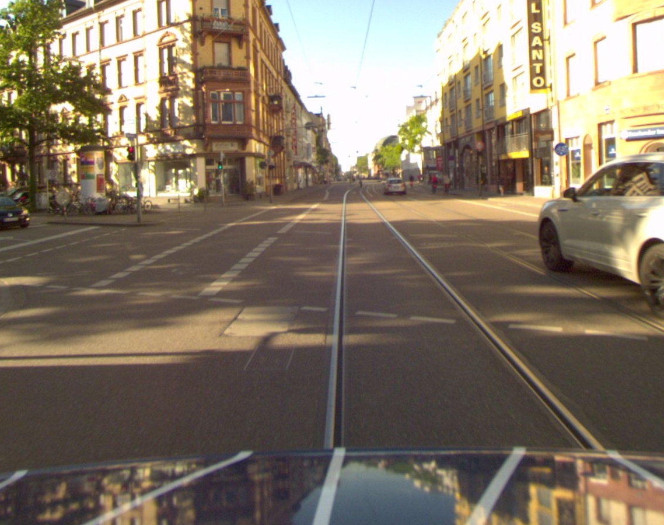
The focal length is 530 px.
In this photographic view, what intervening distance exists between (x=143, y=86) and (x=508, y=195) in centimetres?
2815

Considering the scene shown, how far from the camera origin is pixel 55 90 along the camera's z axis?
3293 cm

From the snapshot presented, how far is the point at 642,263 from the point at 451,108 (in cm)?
5038

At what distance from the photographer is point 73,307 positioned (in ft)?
25.8

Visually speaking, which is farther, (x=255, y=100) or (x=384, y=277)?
(x=255, y=100)

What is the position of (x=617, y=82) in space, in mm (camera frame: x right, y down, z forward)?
(11537, -7280, 20528)

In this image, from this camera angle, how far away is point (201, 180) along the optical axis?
3671 cm

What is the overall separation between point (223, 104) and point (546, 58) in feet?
68.9

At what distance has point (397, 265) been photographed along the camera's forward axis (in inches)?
396

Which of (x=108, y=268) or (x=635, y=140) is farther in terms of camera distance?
(x=635, y=140)

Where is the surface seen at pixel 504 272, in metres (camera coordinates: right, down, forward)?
(2.91, 0.13, 9.06)

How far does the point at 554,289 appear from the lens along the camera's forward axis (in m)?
7.51

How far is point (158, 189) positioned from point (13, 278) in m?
30.3

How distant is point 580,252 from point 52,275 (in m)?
9.52

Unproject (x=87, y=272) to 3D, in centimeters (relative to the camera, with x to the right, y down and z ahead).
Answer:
(-484, 15, 1068)

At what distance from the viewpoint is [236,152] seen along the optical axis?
3732 cm

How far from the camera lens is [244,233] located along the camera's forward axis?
1653 cm

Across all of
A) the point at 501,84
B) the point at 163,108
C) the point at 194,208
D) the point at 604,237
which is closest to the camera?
the point at 604,237

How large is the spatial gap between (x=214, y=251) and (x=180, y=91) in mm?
27858

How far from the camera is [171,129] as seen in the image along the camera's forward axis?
124 feet

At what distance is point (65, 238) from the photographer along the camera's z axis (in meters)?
17.7

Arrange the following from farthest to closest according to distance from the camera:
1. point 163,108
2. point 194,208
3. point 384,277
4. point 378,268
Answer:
point 163,108
point 194,208
point 378,268
point 384,277

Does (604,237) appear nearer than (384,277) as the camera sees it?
Yes
